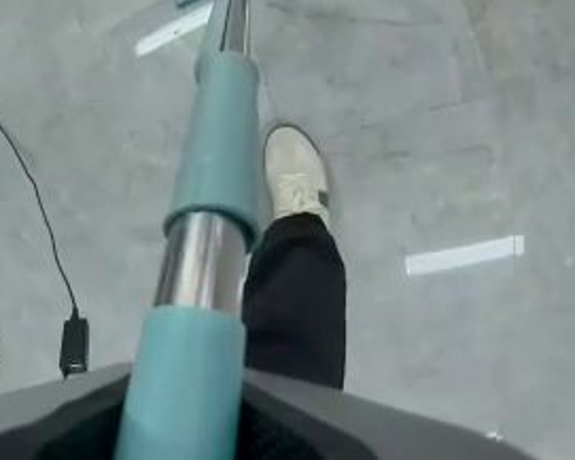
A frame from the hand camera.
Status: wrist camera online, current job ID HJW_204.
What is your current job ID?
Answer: My current job ID is HJW_204.
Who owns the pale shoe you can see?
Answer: I can't tell from the photo who owns the shoe.
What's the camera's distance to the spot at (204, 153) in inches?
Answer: About 3.8 in.
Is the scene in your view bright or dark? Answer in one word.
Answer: Bright
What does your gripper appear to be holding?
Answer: It appears to be holding a long pole with teal and shiny metal sections.
